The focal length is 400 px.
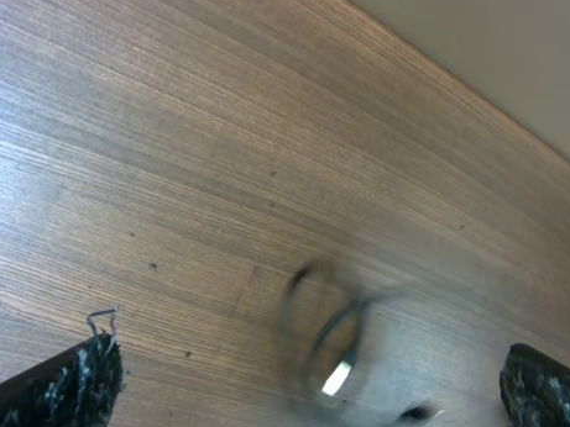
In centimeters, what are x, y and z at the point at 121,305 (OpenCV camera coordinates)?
(-13.0, 7.4, 33.0)

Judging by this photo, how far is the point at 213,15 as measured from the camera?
0.364 metres

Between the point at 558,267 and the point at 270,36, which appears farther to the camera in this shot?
the point at 558,267

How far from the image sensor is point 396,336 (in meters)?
0.411

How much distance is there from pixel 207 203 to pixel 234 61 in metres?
0.131

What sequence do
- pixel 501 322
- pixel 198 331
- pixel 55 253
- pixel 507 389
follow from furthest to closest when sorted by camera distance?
pixel 501 322, pixel 198 331, pixel 55 253, pixel 507 389

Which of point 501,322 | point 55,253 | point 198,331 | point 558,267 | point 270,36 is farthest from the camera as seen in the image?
point 558,267

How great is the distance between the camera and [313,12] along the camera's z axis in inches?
15.59

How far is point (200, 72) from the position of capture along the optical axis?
35.9cm

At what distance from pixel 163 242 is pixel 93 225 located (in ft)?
0.178

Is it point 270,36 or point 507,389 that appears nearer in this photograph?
point 507,389

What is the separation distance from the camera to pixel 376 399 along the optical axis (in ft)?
1.312

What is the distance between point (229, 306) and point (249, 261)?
43 millimetres

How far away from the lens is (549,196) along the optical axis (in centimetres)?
49.4

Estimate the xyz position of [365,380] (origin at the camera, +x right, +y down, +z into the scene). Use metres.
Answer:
(0.081, 0.169, 0.397)

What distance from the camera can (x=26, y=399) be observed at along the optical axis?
0.068 meters

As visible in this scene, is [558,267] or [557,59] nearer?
[557,59]

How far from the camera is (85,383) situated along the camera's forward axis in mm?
84

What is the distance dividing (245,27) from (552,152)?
0.417 m

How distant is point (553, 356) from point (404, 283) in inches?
10.03

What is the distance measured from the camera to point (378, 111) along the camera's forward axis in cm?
41.5

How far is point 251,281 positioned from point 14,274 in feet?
0.586

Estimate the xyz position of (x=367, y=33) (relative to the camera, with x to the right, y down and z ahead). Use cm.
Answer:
(8.7, -18.8, 41.5)
